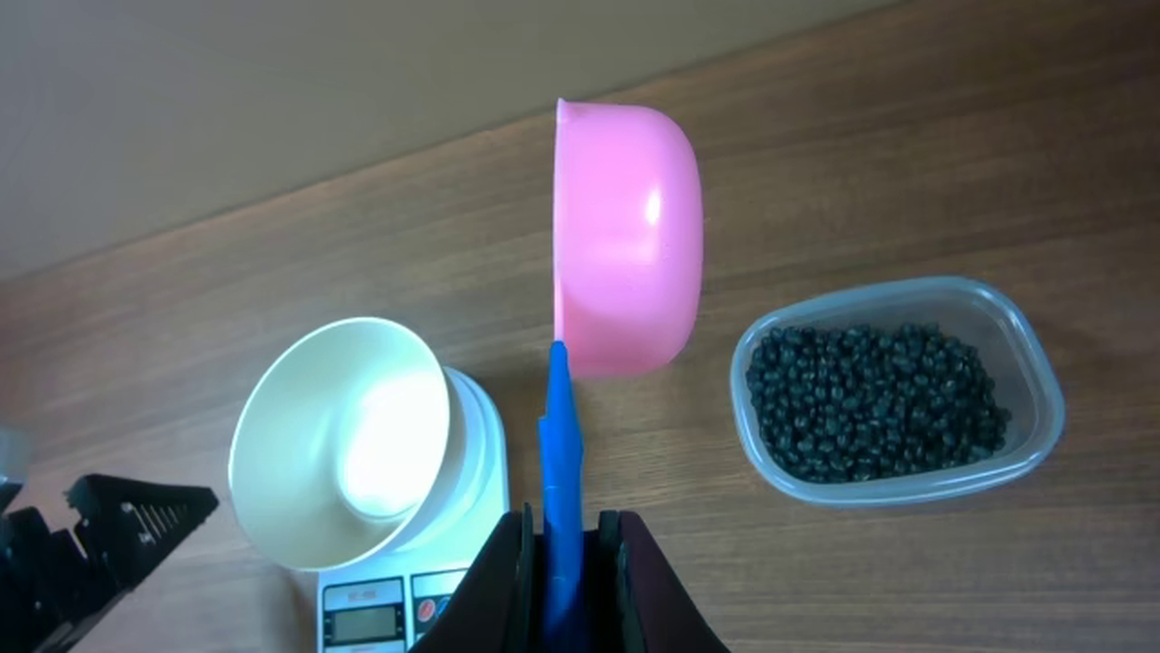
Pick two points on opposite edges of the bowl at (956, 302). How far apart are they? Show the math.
True size ≈ 12.1 cm
Edges: (879, 286), (914, 500)
Size in pixels = sqrt((914 - 879)^2 + (500 - 286)^2) = 217 px
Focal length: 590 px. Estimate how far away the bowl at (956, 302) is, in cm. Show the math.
Distance from the camera = focal length * true size / size in pixels = 590 * 12.1 / 217 = 32.9 cm
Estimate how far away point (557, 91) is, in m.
0.565
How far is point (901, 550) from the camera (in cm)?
35.3
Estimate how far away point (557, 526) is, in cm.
8.4
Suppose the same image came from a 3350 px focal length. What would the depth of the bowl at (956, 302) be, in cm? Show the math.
Distance from the camera = focal length * true size / size in pixels = 3350 * 12.1 / 217 = 186.8 cm
